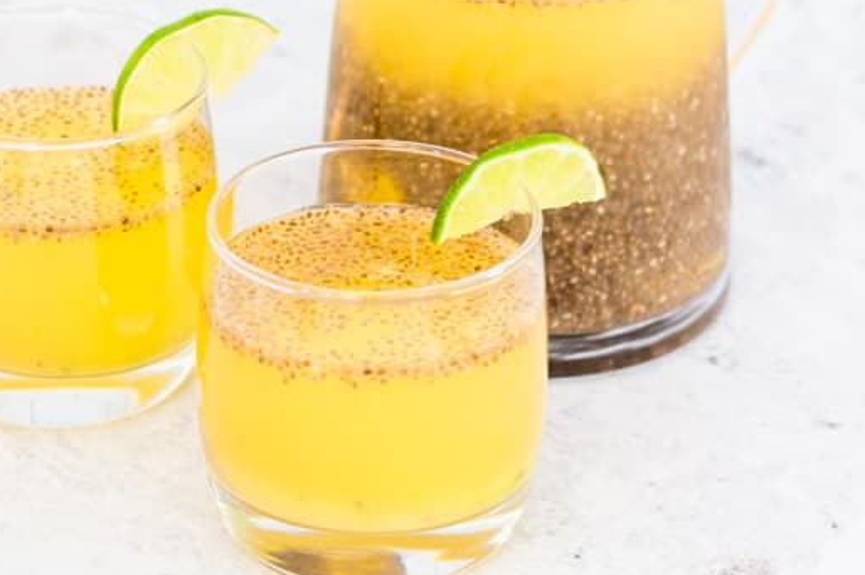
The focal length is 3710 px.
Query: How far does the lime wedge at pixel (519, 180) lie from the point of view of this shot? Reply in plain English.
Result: 1.021 m, roughly.
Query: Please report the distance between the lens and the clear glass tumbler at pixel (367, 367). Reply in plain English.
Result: 0.980 m from the camera.
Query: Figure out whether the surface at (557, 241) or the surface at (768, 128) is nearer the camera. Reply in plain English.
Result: The surface at (557, 241) is nearer.
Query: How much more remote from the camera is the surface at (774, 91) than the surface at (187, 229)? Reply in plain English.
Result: About 0.220 m.
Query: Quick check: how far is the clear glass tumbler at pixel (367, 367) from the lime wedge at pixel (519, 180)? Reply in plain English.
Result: approx 0.075 m
